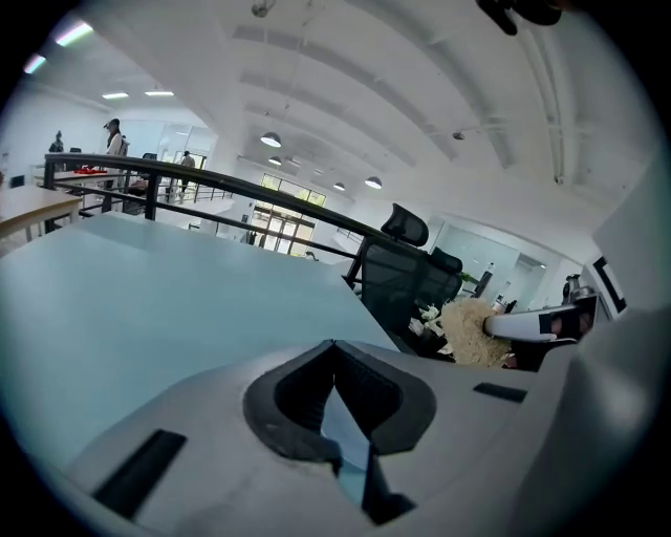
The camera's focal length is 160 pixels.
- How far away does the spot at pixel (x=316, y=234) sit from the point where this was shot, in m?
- It's 6.696 metres away.
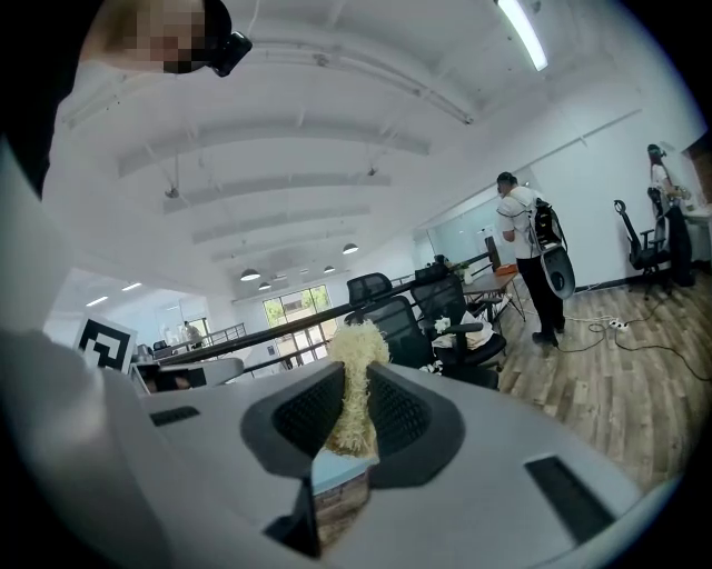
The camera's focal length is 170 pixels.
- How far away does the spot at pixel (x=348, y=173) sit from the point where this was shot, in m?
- It's 3.485 metres away.
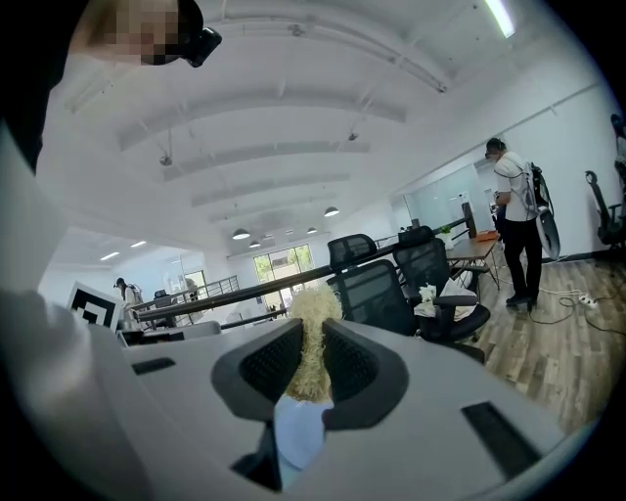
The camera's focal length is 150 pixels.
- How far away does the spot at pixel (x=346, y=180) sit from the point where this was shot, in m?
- It's 4.986 metres away.
